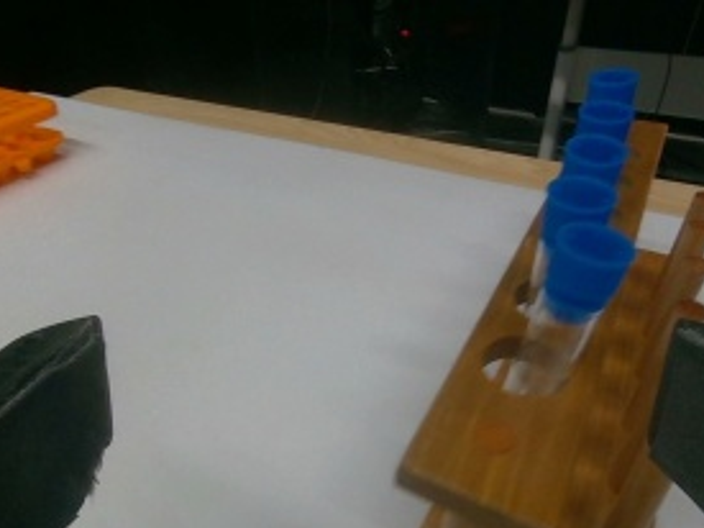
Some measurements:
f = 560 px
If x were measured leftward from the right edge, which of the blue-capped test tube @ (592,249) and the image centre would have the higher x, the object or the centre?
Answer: the centre
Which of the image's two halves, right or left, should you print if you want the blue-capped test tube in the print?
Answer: right
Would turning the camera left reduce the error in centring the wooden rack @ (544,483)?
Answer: no
